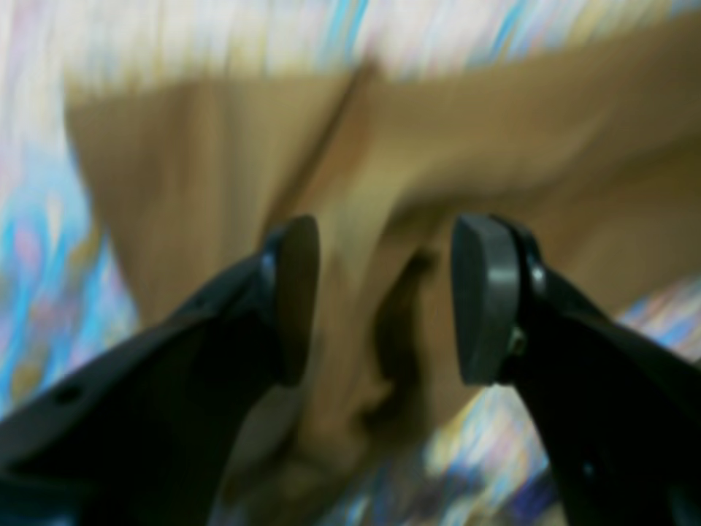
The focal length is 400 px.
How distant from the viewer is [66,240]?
16.3cm

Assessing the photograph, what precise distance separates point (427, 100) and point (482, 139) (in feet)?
0.11

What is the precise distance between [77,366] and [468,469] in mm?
171

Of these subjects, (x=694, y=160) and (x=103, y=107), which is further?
(x=694, y=160)

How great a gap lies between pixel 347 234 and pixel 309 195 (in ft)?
0.08

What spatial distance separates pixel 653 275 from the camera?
0.691ft

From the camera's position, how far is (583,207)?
20.9cm

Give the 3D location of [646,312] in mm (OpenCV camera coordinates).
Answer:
(174, 29, 212)

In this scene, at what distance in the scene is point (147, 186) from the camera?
169 millimetres

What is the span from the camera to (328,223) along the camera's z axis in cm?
18.3

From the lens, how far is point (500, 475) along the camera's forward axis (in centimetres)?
18.7

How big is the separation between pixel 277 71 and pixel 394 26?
2.45 inches

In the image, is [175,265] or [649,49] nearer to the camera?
[175,265]

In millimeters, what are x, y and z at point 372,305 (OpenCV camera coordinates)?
(11, 20, 184)

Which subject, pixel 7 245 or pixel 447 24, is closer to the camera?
pixel 7 245

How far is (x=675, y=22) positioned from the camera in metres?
0.22

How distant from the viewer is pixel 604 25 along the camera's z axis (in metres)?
0.22

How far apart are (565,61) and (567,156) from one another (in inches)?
2.17

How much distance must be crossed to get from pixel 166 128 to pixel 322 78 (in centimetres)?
7.0

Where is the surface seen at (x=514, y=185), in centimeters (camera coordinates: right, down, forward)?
(8.7, -4.1, 20.1)

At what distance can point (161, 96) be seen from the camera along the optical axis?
172 millimetres
